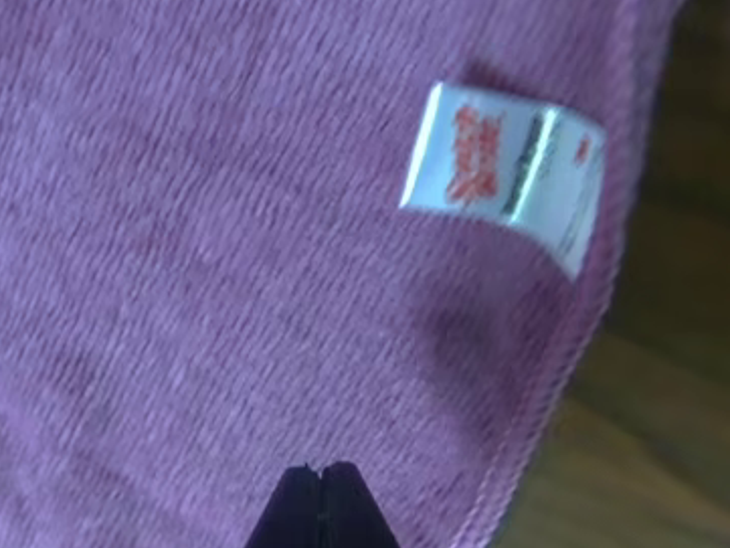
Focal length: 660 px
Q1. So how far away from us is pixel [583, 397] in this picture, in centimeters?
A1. Approximately 12.5 centimeters

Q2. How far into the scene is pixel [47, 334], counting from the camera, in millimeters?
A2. Approximately 137 millimeters

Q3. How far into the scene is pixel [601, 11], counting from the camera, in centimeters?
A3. Approximately 11.2 centimeters

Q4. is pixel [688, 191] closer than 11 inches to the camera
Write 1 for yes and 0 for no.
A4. 1

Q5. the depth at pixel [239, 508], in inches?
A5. Approximately 5.5 inches

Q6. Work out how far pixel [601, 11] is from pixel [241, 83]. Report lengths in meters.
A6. Approximately 0.064 meters

